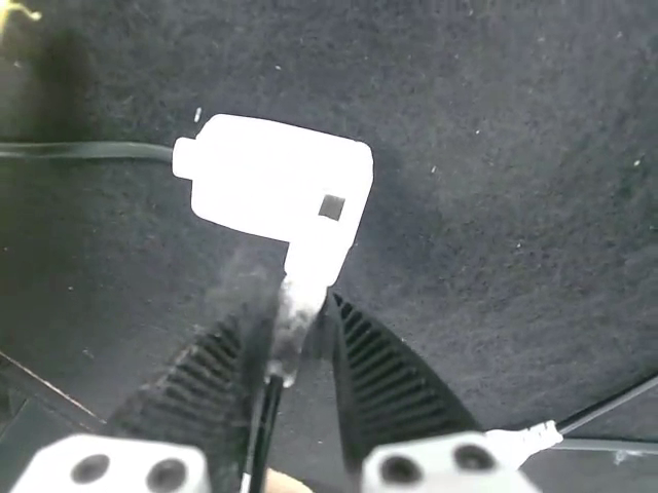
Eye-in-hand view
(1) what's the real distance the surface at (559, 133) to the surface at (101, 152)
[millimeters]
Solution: Approximately 136 millimeters.
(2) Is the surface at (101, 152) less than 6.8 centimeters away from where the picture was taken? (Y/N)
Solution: N
